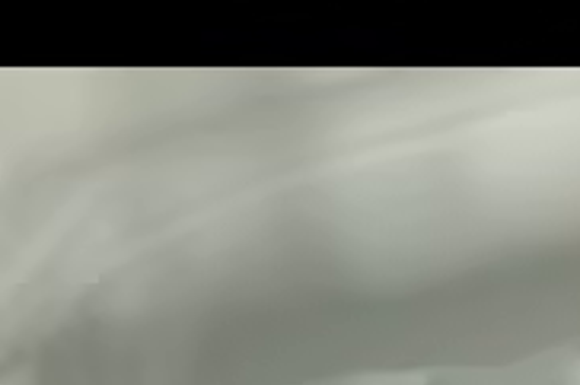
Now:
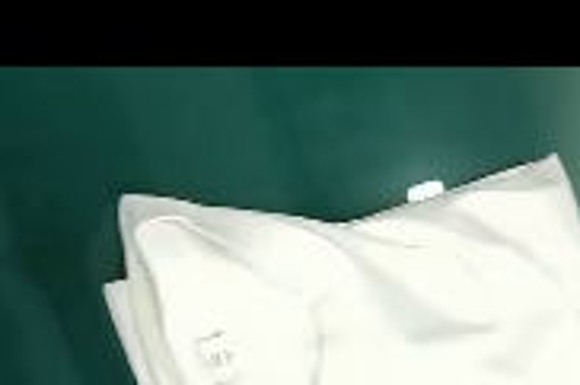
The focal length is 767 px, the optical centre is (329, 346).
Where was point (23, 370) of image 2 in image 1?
out of view
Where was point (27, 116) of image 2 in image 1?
out of view
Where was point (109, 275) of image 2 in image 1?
out of view
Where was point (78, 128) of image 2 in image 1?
out of view
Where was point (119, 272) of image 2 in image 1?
out of view
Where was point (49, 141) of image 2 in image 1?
out of view
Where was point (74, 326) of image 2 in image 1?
out of view
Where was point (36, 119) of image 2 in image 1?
out of view
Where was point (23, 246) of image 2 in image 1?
out of view
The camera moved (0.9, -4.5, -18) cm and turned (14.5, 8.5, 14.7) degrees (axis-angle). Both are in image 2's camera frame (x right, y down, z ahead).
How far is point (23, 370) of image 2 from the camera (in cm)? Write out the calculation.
Match in image 1: out of view, so can't triangulate
Estimated depth ≈ 36.6 cm
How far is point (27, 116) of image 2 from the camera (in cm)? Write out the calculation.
Match in image 1: out of view, so can't triangulate
Estimated depth ≈ 36.6 cm
